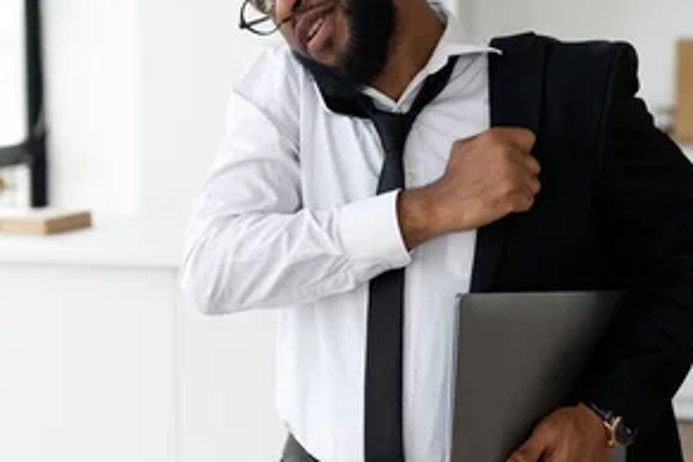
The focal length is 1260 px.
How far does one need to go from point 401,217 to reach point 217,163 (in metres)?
0.27

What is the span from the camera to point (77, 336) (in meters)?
2.45

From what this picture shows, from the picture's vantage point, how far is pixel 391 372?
1.39 meters

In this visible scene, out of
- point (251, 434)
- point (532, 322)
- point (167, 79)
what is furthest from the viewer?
point (167, 79)

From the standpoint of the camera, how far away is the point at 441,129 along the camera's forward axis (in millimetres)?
1420

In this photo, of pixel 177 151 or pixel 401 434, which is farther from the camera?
pixel 177 151

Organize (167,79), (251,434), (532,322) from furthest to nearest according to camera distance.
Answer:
(167,79), (251,434), (532,322)

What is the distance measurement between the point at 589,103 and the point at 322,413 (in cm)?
46

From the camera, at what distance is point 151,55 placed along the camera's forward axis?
15.9 feet

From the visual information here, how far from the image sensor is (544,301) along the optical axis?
1323 mm

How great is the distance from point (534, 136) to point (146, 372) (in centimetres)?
129

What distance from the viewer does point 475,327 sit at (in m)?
1.29

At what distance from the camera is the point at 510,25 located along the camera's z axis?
5196mm

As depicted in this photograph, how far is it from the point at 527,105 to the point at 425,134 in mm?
123

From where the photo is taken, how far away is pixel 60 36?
558 cm

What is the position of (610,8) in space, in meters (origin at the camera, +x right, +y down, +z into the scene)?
(1.08, -0.91, 5.11)

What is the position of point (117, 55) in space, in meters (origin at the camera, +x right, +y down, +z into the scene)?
(-1.01, -0.77, 5.54)

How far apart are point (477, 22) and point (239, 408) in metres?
3.16

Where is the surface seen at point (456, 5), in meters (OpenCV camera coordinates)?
(0.42, -0.86, 4.79)

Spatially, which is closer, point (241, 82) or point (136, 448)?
point (241, 82)

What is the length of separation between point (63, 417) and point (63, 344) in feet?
0.47

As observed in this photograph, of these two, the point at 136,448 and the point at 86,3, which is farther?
the point at 86,3

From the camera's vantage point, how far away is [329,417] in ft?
4.76
